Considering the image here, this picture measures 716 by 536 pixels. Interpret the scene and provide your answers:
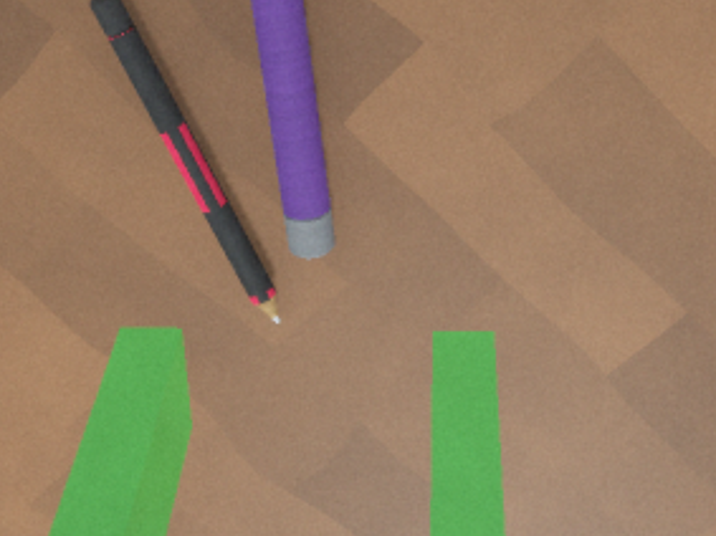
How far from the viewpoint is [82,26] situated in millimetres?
373

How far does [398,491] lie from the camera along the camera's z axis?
447 millimetres

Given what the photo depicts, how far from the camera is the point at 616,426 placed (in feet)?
1.41

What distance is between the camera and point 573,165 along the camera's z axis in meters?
0.38

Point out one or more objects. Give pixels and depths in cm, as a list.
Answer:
- marker (282, 36): 35.7 cm
- pen (183, 147): 38.1 cm

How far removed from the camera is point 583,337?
0.41 meters

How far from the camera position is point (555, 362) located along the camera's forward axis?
418 mm
